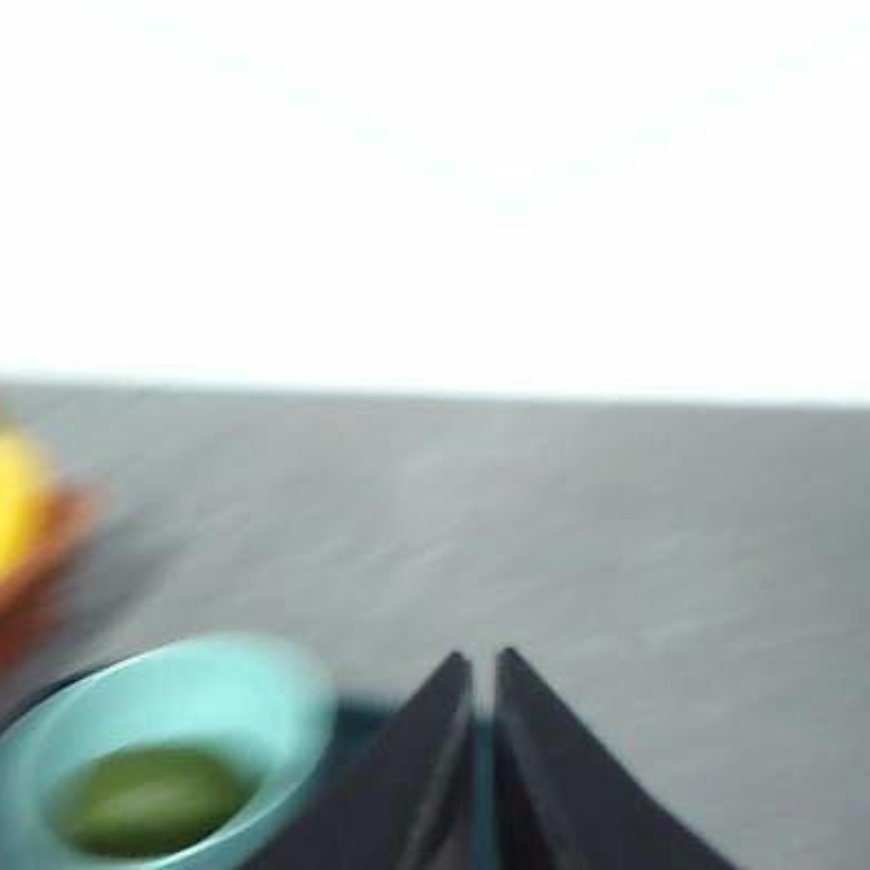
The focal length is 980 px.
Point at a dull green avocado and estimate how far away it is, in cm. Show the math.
Position in the image: (141, 800)
Endpoints: (59, 806), (247, 797)
Apparent size = √((247 − 59)² + (806 − 797)²) = 188 px
True size ≈ 7.4 cm
Depth = focal length × true size ÷ apparent size = 980 × 7.4 ÷ 188 = 38.6 cm
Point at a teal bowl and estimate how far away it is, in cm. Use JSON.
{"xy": [237, 695], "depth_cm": 42.9}
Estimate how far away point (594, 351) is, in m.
0.737
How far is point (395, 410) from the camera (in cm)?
75.7
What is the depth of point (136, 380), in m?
0.851
